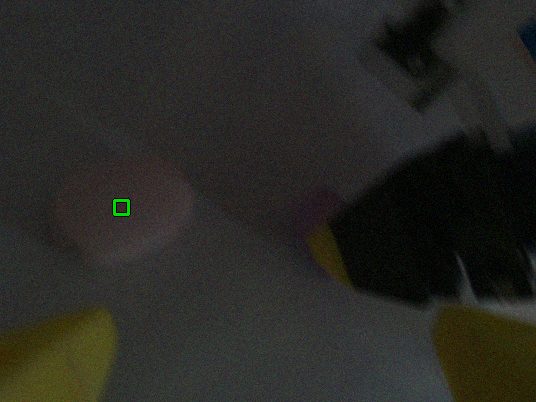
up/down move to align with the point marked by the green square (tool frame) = up by 11 mm
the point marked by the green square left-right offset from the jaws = left by 62 mm
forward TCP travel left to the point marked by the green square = 49 mm
